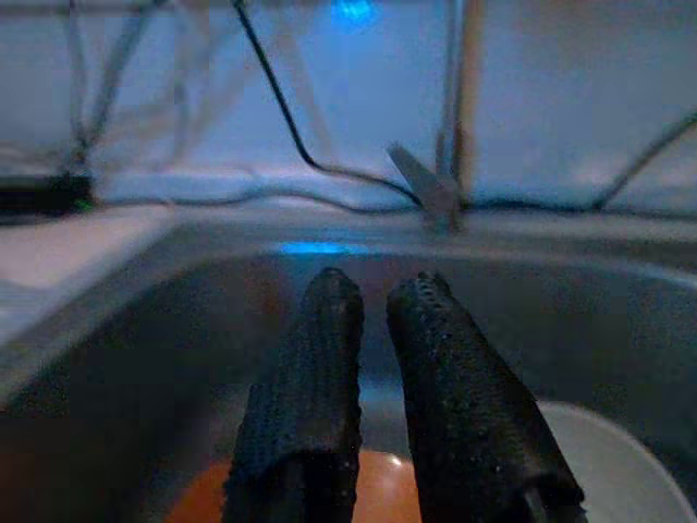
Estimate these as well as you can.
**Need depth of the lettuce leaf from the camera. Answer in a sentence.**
I can't find the lettuce leaf in this picture.

**Which is the far one, the surface at column 440, row 426 or the surface at column 50, row 331? Answer in a sentence.**
The surface at column 50, row 331 is farther.

